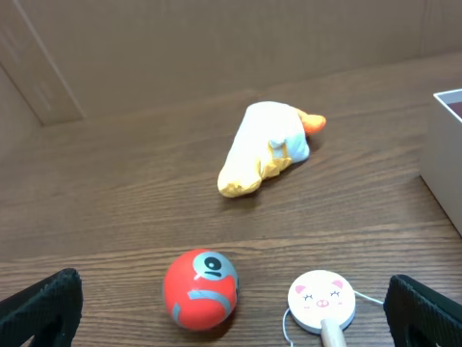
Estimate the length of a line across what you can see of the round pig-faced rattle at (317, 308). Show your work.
Real span ≈ 4.7 cm
Opposite edges: (290, 308), (354, 308)
Span in pixels = 354 - 290 = 64 px
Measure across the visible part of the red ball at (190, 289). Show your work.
Real span ≈ 5.5 cm
Opposite edges: (164, 289), (238, 289)
Span in pixels = 238 - 164 = 74 px
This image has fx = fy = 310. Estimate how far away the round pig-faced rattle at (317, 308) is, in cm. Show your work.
Distance = focal length * real span / span in pixels = 310 * 4.7 / 64 = 22.8 cm
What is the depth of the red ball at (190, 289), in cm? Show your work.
Distance = focal length * real span / span in pixels = 310 * 5.5 / 74 = 23.0 cm
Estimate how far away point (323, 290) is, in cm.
24.2
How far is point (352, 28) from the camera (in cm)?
52.2
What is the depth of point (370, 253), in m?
0.268
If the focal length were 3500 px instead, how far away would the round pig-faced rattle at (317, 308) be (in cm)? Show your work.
Distance = focal length * real span / span in pixels = 3500 * 4.7 / 64 = 257.0 cm
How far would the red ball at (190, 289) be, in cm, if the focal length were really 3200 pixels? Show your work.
Distance = focal length * real span / span in pixels = 3200 * 5.5 / 74 = 237.8 cm
